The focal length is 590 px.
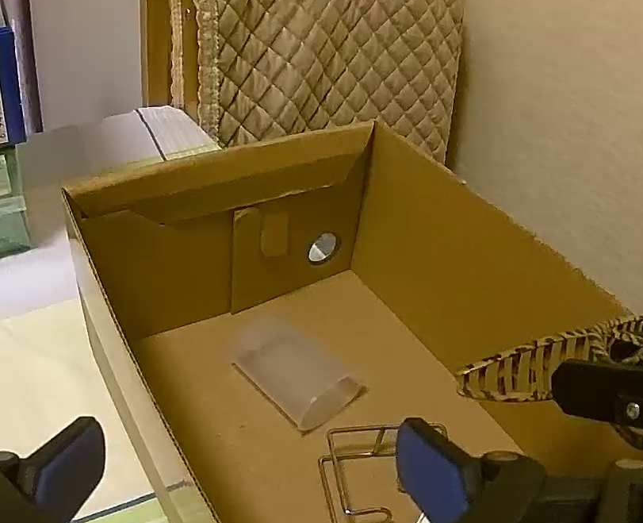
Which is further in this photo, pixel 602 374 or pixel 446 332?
pixel 446 332

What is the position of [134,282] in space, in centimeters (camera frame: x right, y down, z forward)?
(-11.5, 1.2, 35.4)

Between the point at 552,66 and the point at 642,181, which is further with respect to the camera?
the point at 552,66

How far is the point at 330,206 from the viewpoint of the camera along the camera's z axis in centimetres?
41.2

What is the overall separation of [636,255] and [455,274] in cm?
51.2

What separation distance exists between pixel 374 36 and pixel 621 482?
70.9 cm

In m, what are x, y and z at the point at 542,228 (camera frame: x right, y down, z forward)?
(0.341, -0.051, 0.868)

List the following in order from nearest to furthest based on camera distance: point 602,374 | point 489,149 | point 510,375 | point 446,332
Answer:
point 602,374 < point 510,375 < point 446,332 < point 489,149

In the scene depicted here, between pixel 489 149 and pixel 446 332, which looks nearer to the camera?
pixel 446 332

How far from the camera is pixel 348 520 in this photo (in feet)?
1.007

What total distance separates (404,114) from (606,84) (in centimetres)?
28.8

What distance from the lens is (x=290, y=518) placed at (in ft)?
0.991

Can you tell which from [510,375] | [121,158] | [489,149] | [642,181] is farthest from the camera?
[489,149]

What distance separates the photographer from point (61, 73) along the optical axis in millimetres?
1029

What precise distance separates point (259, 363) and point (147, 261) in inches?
3.73

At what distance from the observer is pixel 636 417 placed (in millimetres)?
161

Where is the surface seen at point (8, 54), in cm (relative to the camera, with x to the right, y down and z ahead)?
(-20.7, -14.3, 34.3)

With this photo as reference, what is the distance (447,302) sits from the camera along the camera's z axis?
384mm

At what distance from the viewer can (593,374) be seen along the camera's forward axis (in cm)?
17.9

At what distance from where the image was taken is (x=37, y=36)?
45.50 inches

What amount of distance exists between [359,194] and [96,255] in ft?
0.624

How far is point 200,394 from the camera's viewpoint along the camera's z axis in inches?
14.11

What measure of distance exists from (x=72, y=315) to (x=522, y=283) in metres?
0.303
